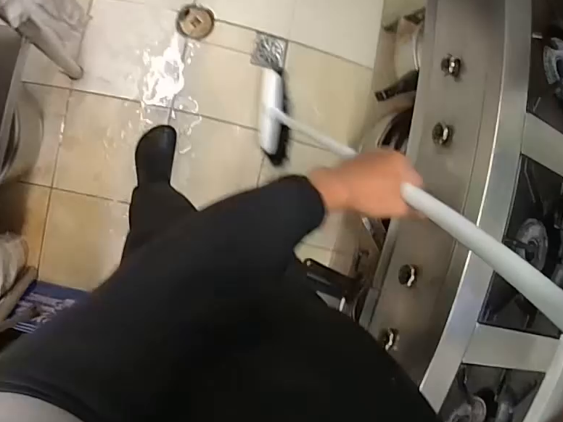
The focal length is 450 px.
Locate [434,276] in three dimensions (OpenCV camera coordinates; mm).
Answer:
(292, 113, 800)

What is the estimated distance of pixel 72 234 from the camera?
124.0 centimetres

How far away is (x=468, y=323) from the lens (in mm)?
731

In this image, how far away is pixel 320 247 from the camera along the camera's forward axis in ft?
4.81

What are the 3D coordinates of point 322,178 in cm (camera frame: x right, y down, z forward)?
(4.6, -3.5, 49.0)

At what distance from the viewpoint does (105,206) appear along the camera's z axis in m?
1.28

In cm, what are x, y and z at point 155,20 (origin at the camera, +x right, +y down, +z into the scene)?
(-33.8, -57.0, 120.4)

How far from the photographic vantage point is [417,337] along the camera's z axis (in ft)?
2.63

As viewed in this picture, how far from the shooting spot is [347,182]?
492 mm

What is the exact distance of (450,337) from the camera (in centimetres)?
72.4

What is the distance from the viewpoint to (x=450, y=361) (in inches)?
28.64

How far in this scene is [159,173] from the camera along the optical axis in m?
1.24

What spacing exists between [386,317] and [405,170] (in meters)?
0.48
